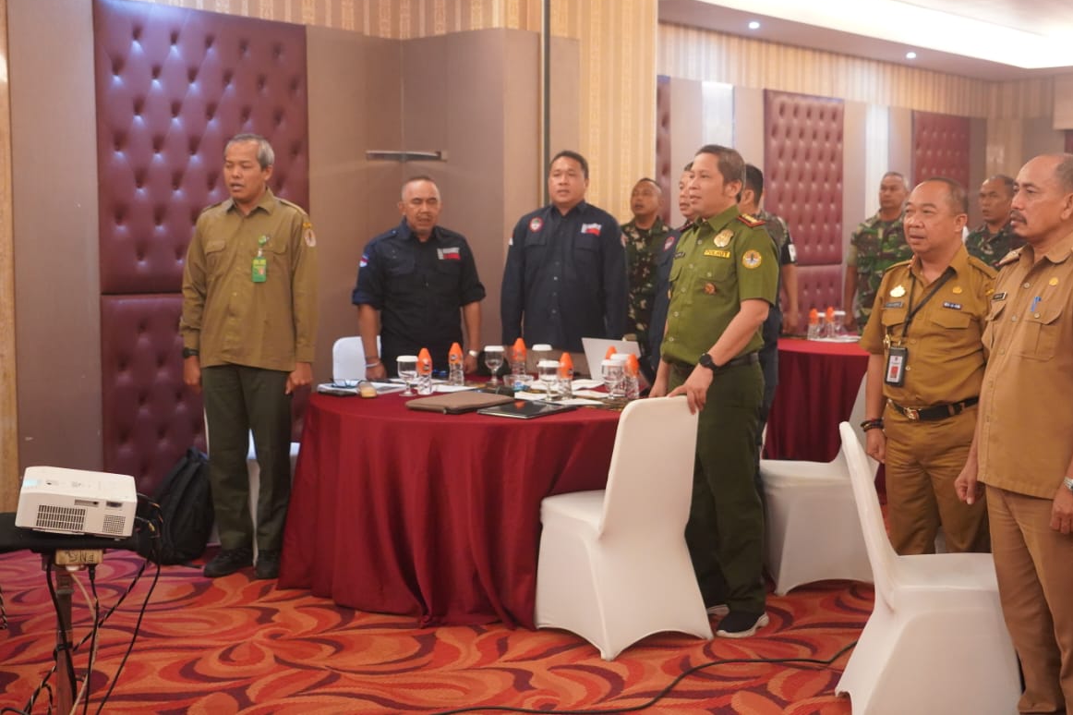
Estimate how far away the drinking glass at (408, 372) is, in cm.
476.2
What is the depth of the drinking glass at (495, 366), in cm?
468.4
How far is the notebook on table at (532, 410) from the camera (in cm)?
402.3
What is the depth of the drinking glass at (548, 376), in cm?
457.0
